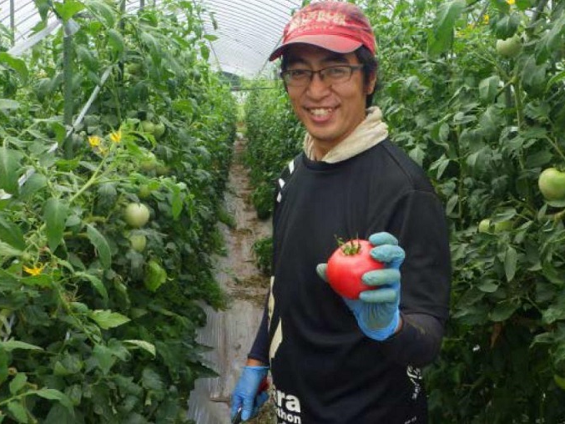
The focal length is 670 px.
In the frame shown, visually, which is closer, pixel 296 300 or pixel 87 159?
pixel 296 300

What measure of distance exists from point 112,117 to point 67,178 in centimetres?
56

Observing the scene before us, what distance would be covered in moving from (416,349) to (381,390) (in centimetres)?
27

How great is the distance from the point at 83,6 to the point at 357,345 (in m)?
1.06

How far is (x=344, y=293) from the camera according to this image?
123cm

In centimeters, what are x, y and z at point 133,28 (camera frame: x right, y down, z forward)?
(-53, -65, 237)

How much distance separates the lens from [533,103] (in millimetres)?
1755

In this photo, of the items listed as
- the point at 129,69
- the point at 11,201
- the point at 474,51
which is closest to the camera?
the point at 11,201

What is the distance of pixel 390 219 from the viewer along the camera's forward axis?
1440mm

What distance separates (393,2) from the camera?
406 centimetres

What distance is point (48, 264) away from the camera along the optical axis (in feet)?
4.83

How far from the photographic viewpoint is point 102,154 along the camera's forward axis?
2014 millimetres

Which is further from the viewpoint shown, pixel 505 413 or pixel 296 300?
pixel 505 413

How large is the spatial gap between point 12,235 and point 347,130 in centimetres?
79

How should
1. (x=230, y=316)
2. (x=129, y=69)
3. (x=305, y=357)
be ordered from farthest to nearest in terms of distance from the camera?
1. (x=230, y=316)
2. (x=129, y=69)
3. (x=305, y=357)

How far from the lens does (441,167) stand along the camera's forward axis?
203 centimetres

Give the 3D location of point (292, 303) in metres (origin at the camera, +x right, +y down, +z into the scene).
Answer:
(0.02, 0.23, 1.65)

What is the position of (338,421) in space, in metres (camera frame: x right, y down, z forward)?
(0.13, 0.49, 1.55)

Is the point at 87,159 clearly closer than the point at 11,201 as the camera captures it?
No

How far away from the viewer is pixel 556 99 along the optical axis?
66.0 inches

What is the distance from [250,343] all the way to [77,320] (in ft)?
9.86

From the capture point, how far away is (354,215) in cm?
153

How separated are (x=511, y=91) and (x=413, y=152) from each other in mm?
461
